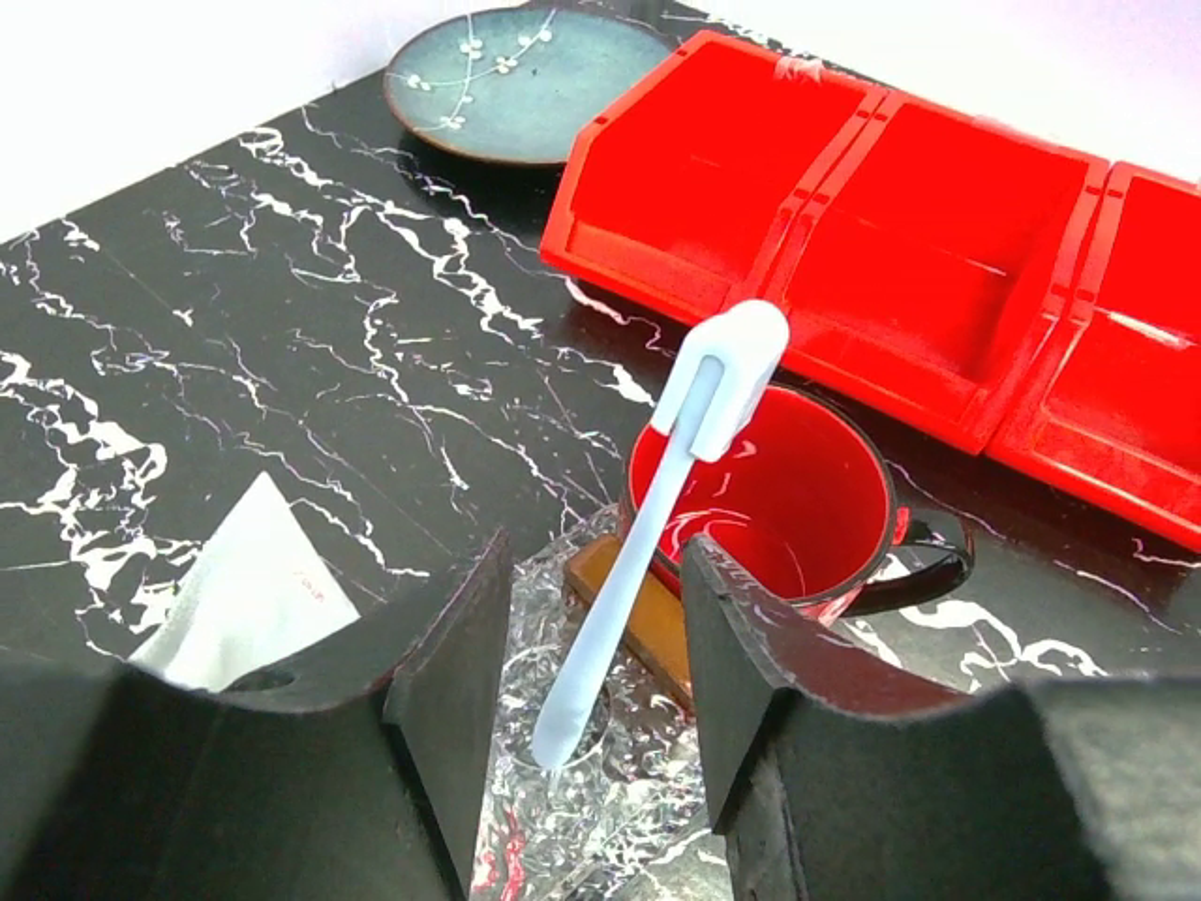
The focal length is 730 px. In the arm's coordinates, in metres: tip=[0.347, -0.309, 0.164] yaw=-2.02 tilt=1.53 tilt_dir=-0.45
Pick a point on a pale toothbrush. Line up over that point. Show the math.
Pale toothbrush: pixel (638, 545)
Spot straight below the gripper: (586, 696)
Gap right in the picture ≈ 0.011 m
Gap up in the picture ≈ 0.012 m
Picture right, in the arm's axes = (cos(yaw), sin(yaw)) = (cos(-2.02), sin(-2.02)) = (-0.434, -0.901)
Picture up, in the arm's axes = (-sin(yaw), cos(yaw)) = (0.901, -0.434)
Move = gap right × picture right + gap up × picture up = 0.011 × (-0.434, -0.901) + 0.012 × (0.901, -0.434) = (0.006, -0.015) m
Goal = tip + move = (0.347, -0.309) + (0.006, -0.015) = (0.353, -0.324) m
Length of the move = √(0.006² + (-0.015)²) = 0.016 m
Lined up already (within 0.02 m)? 0.016 < 0.02, so yes
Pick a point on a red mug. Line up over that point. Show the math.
Red mug: pixel (798, 498)
Spot straight below the gripper: (586, 696)
Gap right in the picture ≈ 0.081 m
Gap up in the picture ≈ 0.087 m
Picture right, in the arm's axes = (cos(yaw), sin(yaw)) = (cos(-2.02), sin(-2.02)) = (-0.434, -0.901)
Picture up, in the arm's axes = (-sin(yaw), cos(yaw)) = (0.901, -0.434)
Move = gap right × picture right + gap up × picture up = 0.081 × (-0.434, -0.901) + 0.087 × (0.901, -0.434) = (0.043, -0.111) m
Goal = tip + move = (0.347, -0.309) + (0.043, -0.111) = (0.390, -0.420) m
Length of the move = √(0.043² + (-0.111)²) = 0.119 m
Lined up already (within 0.02 m)? 0.119 ≥ 0.02, so no
